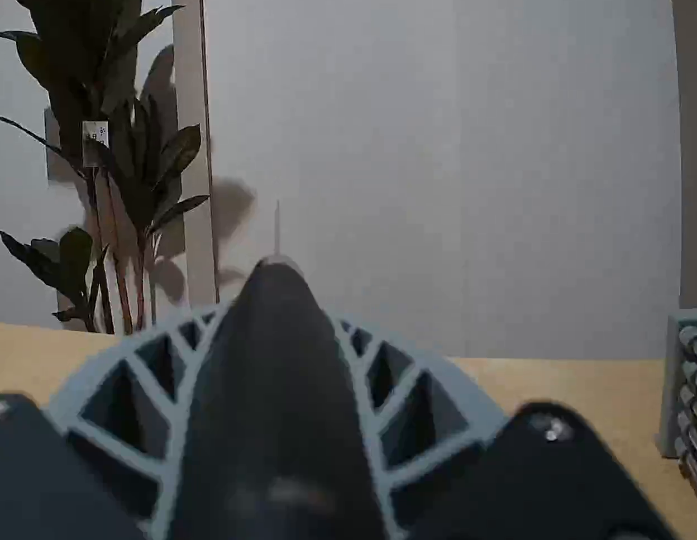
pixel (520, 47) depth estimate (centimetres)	129
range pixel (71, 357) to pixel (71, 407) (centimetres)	50
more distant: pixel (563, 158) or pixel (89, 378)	pixel (563, 158)
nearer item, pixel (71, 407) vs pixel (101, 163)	pixel (71, 407)
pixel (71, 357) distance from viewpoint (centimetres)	52
